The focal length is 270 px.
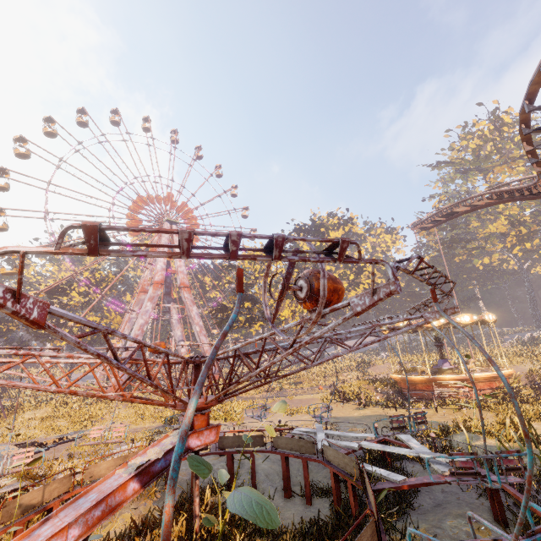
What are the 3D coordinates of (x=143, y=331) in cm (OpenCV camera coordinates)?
(-1718, 828, 3653)

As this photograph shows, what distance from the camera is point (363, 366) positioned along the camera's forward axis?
38812mm

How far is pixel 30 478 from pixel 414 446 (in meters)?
9.99

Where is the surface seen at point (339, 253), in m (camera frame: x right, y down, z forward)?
(0.51, -0.13, 1.99)

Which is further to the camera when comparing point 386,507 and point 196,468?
point 386,507

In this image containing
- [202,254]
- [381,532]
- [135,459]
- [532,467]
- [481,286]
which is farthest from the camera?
[481,286]

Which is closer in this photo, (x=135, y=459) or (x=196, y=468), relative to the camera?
(x=196, y=468)

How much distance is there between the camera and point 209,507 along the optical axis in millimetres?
6375

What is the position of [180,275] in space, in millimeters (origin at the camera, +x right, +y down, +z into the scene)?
(-14519, 886, 43625)

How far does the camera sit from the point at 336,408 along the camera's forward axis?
17.2 meters

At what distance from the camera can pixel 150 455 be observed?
479 centimetres

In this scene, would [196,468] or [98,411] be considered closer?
[196,468]

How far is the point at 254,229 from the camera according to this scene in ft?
205

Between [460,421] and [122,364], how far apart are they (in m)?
14.1

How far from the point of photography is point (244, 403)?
2012 centimetres

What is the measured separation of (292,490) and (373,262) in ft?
29.4

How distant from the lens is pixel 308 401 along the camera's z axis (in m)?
20.7

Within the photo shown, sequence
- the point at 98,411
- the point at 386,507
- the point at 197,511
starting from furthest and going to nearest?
the point at 98,411 → the point at 386,507 → the point at 197,511

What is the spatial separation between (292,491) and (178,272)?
3976 centimetres

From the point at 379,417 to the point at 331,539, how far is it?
420 inches

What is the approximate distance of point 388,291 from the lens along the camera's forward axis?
2152 millimetres

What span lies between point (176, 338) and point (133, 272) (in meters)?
36.4

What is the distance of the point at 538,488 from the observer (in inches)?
243
